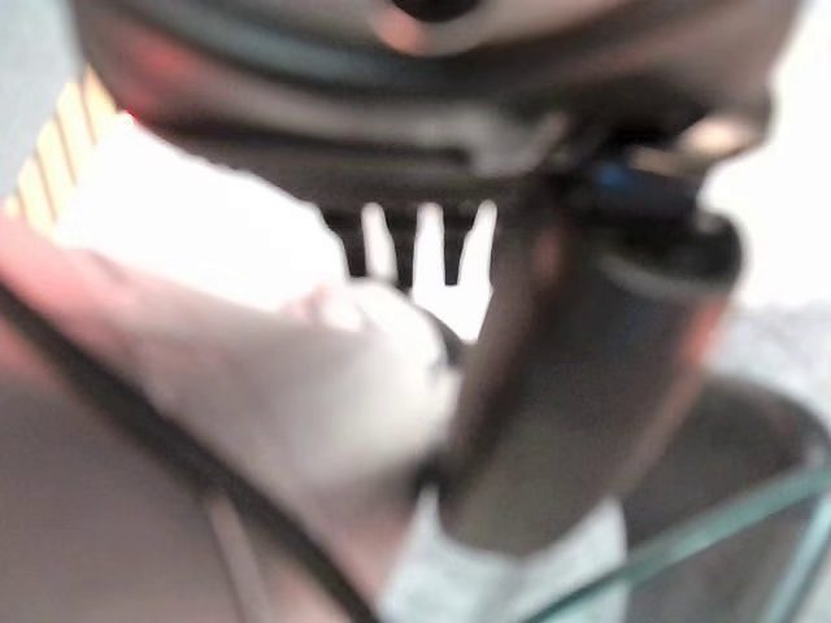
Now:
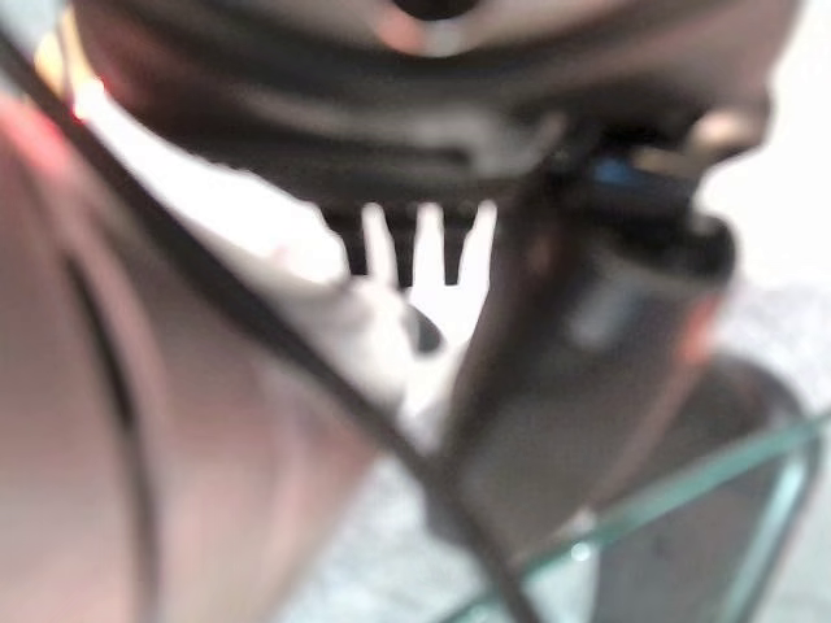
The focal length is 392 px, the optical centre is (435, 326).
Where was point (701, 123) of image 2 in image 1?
on the gripper
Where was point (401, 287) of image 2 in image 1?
on the gripper
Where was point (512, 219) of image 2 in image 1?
on the gripper
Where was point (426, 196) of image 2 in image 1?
on the gripper
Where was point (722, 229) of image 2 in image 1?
on the gripper
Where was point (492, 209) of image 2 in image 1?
on the gripper
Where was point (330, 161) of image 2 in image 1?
on the gripper
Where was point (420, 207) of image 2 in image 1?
on the gripper
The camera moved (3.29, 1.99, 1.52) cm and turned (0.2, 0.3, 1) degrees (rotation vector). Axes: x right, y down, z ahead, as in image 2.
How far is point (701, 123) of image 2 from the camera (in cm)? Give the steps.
In image 1: it moves with the camera, so can't triangulate
Depth by eye ~ 4.7 cm
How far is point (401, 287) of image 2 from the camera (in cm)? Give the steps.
In image 1: it moves with the camera, so can't triangulate
Depth by eye ~ 13.9 cm
